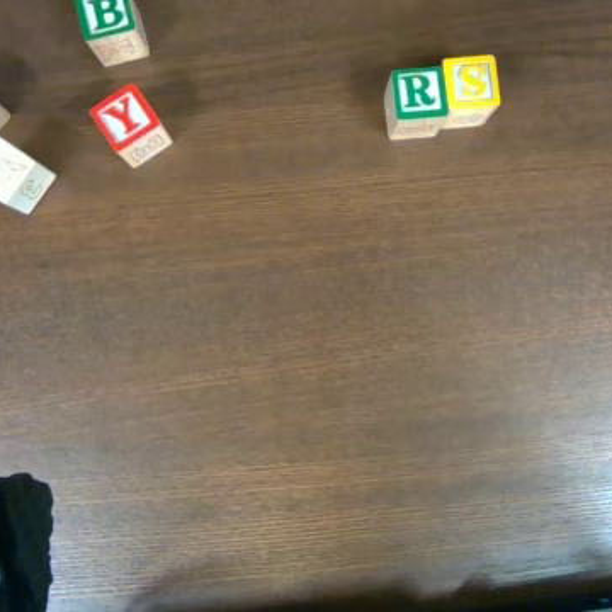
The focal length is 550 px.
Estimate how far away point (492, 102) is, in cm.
31.3
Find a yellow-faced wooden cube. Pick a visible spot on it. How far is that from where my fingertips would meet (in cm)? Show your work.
Where the fingertips would meet: at (319, 502), depth ≈ 9.5 cm
Yellow-faced wooden cube: at (471, 82), depth ≈ 31.3 cm
Ahead = object depth − fingertip depth = 31.3 − 9.5 = 21.8 cm
Right of the fingertips ≈ 8.4 cm
Down from the fingertips ≈ -16.2 cm
Distance = √(ahead² + right² + down²) = √(21.8² + 8.4² + (-16.2)²) = 28.4 cm
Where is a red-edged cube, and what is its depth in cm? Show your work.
Pixel: (124, 116)
Opposite edges: (110, 141), (152, 112)
Apparent span = √((152 − 110)² + (141 − 112)²) = 51 px
Real span ≈ 2.8 cm
Depth = focal length × real span / apparent span = 550 × 2.8 / 51 = 30.2 cm
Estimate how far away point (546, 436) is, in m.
0.333
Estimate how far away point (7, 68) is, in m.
0.340
